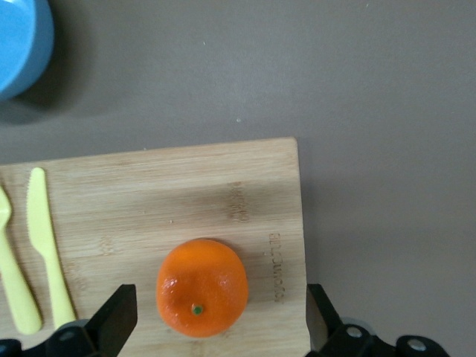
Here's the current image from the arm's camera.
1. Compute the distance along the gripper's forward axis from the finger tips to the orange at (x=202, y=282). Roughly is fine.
Roughly 0.05 m ahead of the tips.
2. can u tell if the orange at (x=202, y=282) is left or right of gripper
Should be left.
